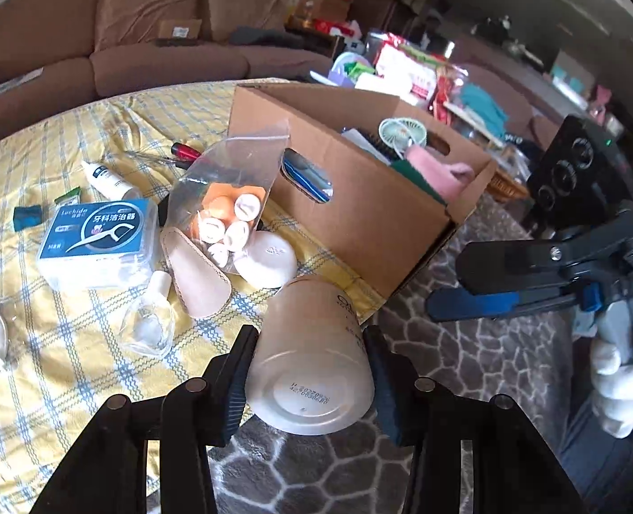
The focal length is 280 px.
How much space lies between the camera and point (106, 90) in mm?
580

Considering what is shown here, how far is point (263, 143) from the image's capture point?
0.212 metres

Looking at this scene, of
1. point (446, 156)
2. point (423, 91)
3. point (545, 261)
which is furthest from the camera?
point (423, 91)

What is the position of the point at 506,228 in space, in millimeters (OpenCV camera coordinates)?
(356, -55, 427)

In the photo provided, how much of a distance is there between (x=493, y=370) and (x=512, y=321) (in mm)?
89

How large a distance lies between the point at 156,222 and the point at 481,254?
18.9 centimetres

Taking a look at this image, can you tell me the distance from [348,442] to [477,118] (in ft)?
5.399

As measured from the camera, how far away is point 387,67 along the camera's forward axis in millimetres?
618

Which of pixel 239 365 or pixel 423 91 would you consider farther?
pixel 423 91

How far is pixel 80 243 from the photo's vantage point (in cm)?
12.6

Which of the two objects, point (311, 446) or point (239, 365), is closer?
point (239, 365)

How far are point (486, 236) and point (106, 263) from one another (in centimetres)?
45.9

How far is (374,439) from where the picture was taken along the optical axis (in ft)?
0.459

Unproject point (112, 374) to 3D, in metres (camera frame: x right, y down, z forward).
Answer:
(-0.114, 0.065, 0.113)

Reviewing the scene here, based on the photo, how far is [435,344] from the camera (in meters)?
0.204

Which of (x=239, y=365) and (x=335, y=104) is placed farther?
(x=335, y=104)

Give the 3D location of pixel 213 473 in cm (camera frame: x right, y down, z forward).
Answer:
(-5.2, 11.1, 10.2)

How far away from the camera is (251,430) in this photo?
0.125 meters

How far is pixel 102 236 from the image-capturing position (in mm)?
135

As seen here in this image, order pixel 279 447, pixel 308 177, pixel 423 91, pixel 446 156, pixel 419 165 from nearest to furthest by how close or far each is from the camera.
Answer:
pixel 279 447, pixel 308 177, pixel 419 165, pixel 446 156, pixel 423 91

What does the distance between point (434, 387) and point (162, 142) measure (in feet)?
1.107

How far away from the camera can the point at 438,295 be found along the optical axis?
142mm

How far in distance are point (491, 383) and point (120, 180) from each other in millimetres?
371
